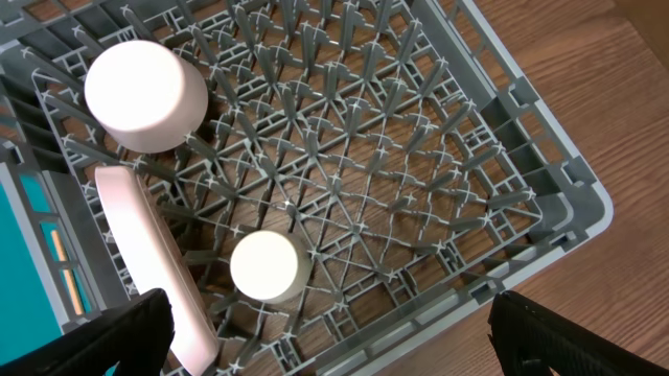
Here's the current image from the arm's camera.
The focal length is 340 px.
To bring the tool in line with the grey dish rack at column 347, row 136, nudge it right.
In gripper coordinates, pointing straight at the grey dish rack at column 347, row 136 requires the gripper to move down.
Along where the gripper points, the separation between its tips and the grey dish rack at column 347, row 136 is 32.8 cm.
